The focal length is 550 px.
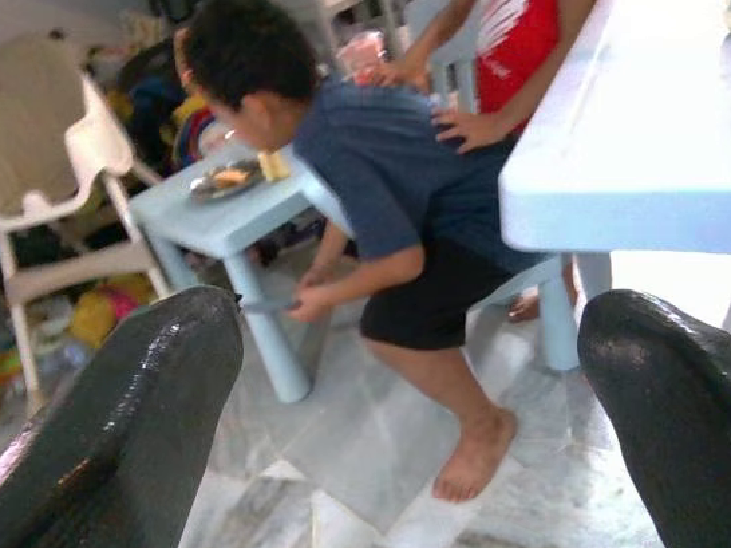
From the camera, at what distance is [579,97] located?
38.7 centimetres

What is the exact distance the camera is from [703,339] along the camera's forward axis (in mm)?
73

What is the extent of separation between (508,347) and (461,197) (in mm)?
502

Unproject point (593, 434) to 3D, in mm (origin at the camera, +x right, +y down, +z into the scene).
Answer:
(423, 298, 994)

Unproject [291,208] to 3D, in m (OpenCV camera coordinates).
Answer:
(-0.149, -0.131, 1.105)

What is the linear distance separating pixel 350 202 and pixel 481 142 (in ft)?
0.817

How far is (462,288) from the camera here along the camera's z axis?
856 millimetres

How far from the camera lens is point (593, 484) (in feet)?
3.009

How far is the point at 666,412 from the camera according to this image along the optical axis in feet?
0.251

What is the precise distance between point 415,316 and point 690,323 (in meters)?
0.746

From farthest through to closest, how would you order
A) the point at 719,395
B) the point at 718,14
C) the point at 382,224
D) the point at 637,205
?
the point at 382,224, the point at 718,14, the point at 637,205, the point at 719,395

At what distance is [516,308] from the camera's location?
1.319m

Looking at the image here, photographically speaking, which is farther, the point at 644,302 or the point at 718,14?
the point at 718,14

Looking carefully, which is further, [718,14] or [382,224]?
[382,224]

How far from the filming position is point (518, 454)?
3.280 ft

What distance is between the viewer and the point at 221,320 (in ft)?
0.303

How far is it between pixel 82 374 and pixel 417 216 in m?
0.767

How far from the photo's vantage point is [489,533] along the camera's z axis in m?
0.896

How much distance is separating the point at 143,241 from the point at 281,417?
572 mm

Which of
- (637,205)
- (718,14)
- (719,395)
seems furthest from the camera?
(718,14)

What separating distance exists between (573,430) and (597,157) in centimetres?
83.7

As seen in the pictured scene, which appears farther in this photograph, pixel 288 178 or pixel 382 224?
pixel 288 178

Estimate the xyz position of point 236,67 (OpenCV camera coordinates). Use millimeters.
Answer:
(-179, -286, 765)
